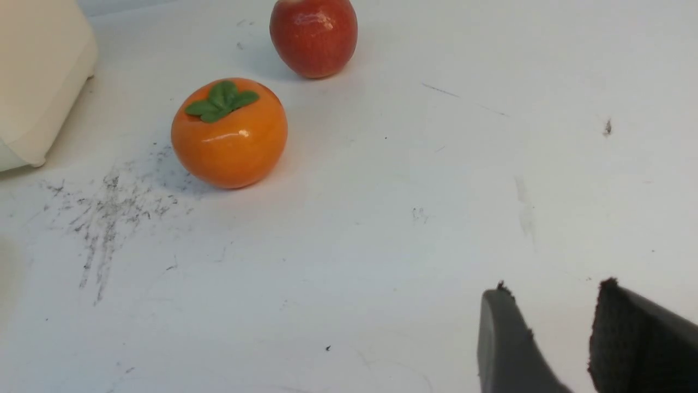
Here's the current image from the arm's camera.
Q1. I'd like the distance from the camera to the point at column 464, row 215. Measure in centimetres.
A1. 31.6 cm

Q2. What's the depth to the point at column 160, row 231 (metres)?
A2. 0.352 m

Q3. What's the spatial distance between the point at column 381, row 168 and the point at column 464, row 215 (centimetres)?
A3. 7.7 cm

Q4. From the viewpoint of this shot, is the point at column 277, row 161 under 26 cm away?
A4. no

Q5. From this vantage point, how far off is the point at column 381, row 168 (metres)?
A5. 0.363 m

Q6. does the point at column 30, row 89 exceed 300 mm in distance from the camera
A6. yes

